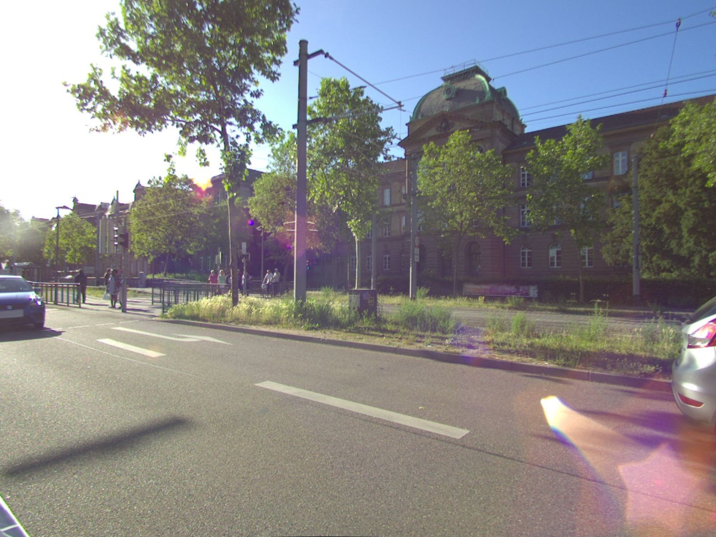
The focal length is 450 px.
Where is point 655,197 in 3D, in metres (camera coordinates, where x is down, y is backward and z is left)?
(-5.27, -35.51, -22.46)

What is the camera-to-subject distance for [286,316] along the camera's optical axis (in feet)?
37.6

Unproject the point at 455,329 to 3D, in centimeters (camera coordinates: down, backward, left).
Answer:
(125, -967, -206)

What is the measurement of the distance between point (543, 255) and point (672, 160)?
18682 mm

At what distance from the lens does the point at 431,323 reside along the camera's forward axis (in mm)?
10507

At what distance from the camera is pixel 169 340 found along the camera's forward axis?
955 cm

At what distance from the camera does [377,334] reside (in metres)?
9.78

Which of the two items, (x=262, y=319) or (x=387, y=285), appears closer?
(x=262, y=319)

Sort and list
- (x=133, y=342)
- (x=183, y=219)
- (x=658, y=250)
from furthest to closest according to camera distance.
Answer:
(x=183, y=219)
(x=658, y=250)
(x=133, y=342)

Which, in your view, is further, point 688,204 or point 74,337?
point 688,204

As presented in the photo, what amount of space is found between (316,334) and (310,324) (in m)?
1.23

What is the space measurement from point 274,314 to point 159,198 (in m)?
50.8

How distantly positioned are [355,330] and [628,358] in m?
5.23

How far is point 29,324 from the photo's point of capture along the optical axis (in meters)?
12.1

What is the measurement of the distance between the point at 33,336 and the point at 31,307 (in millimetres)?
1716

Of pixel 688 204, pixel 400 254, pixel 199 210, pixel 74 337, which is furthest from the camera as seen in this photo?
pixel 400 254

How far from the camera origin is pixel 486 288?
101ft

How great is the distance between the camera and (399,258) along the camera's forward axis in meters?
63.7

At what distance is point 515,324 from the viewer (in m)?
10.5

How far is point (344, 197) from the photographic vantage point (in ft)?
77.9

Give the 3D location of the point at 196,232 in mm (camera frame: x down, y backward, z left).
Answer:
(-3951, -49829, 18484)

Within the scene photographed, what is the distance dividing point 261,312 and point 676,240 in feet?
107

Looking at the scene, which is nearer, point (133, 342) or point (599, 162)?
point (133, 342)
